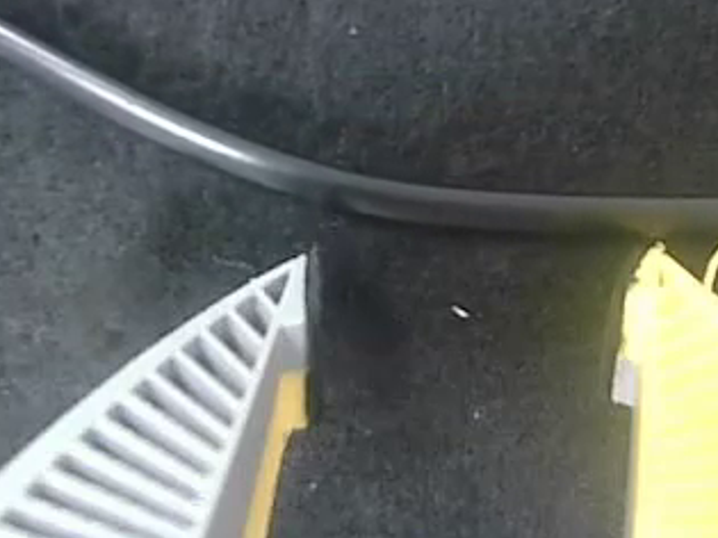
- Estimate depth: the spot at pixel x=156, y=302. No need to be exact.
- 5 inches
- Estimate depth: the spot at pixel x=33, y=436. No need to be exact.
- 5 inches
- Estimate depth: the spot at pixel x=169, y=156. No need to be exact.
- 5 inches
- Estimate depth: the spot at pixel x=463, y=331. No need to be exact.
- 5 inches
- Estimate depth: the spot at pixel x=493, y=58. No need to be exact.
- 5 inches
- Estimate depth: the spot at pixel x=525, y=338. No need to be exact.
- 5 inches
